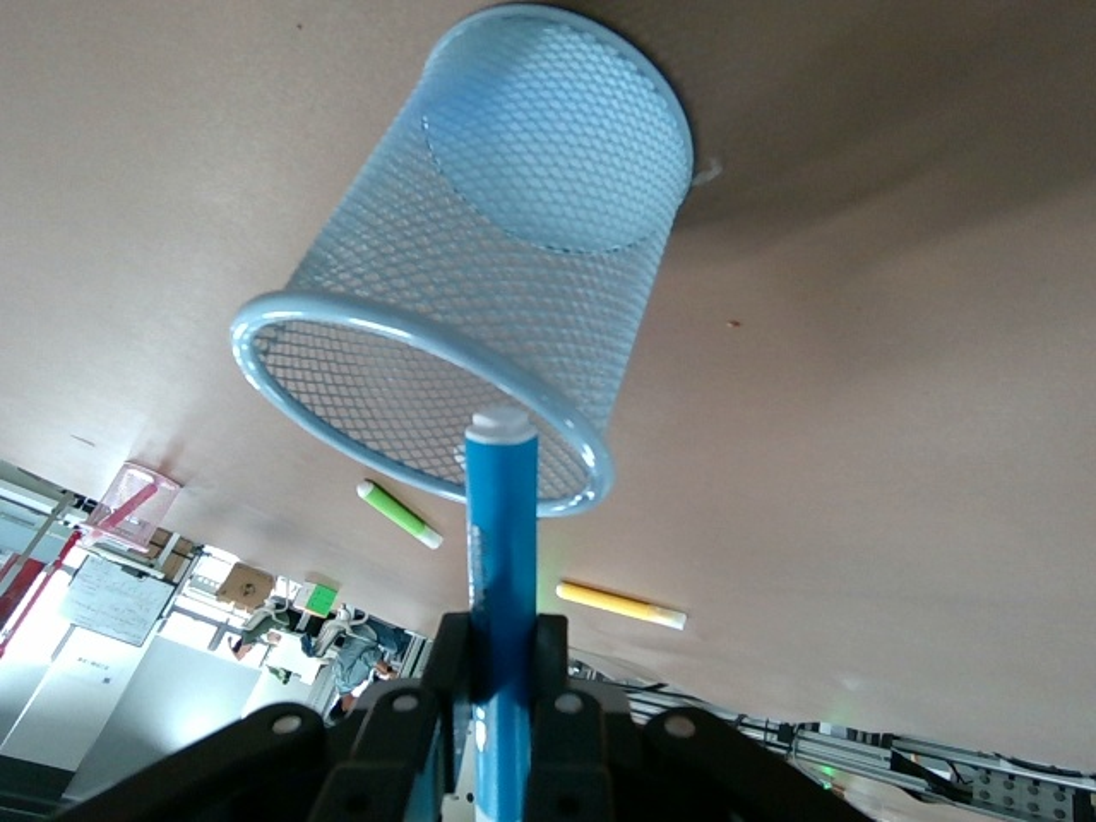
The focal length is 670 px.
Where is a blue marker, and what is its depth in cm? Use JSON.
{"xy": [500, 440], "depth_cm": 13.2}
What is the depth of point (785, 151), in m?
0.170
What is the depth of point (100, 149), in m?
0.268
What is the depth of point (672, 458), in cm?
34.8
